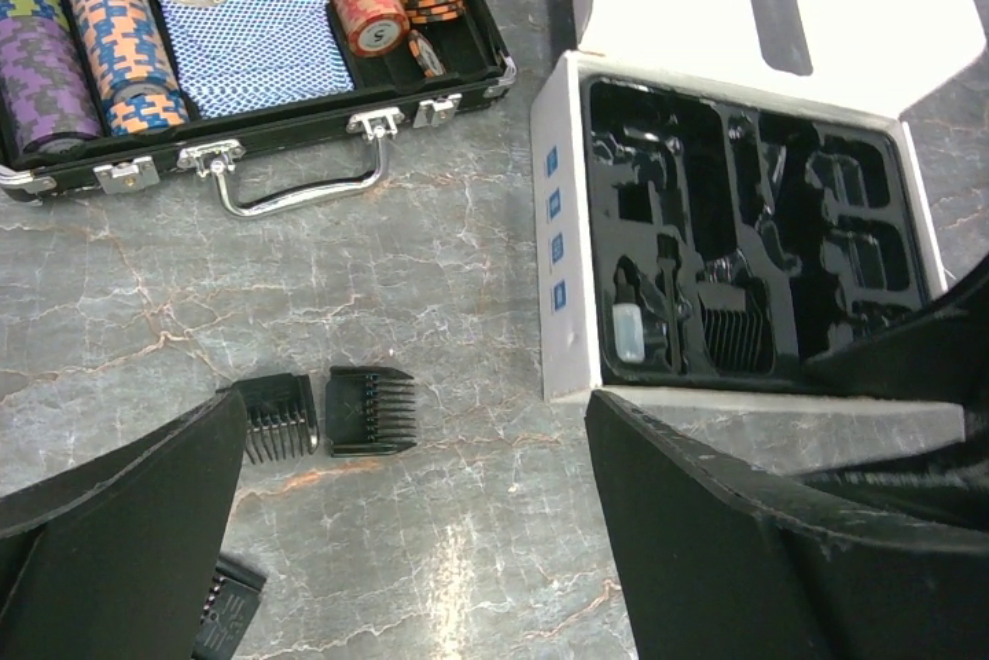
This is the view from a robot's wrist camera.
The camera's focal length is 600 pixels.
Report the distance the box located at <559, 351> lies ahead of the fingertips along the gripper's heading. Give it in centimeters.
About 13.3 centimeters
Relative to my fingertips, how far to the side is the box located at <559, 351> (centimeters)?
8.3 centimeters to the right
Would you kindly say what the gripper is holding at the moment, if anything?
The gripper's jaws are open and it isn't holding anything.
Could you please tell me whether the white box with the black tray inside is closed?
No, it's open.
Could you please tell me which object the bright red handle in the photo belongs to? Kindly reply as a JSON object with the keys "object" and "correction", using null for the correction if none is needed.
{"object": "the black case of poker chips", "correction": "The handle is silver, not bright red."}
